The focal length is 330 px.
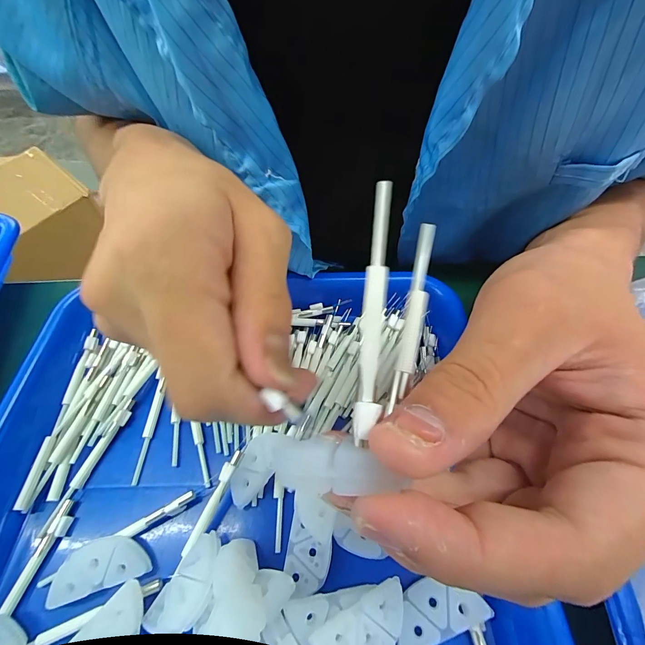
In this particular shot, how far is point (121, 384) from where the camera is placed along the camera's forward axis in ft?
0.641

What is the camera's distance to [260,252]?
4.55 inches

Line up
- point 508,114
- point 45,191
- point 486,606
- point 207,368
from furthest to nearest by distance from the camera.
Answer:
point 45,191 → point 508,114 → point 486,606 → point 207,368

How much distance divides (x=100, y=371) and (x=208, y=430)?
3.06 inches

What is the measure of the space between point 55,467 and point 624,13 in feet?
1.021

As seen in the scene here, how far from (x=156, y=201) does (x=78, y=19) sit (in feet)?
0.493

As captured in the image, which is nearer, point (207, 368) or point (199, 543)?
point (207, 368)

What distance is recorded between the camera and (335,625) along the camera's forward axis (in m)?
0.128

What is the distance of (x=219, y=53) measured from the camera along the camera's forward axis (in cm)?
12.9

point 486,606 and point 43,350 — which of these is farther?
point 43,350

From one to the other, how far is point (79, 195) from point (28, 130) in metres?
1.123

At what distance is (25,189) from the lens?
35.25 inches

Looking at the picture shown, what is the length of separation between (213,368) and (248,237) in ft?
0.159

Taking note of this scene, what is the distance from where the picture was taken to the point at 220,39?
0.414 feet

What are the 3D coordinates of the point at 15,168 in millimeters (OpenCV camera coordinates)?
(-826, -415, 899)

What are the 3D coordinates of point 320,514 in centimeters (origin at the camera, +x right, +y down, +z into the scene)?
(-0.1, 8.1, 14.1)

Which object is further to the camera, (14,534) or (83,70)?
(83,70)

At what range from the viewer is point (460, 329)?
19.8cm

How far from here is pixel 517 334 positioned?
8.4 centimetres

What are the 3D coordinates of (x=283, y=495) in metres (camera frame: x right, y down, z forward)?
(-0.019, 0.086, 0.166)

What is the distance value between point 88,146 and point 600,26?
1.025ft

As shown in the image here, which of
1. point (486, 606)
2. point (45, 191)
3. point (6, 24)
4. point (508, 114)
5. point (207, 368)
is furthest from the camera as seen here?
point (45, 191)

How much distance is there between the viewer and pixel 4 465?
0.159 metres
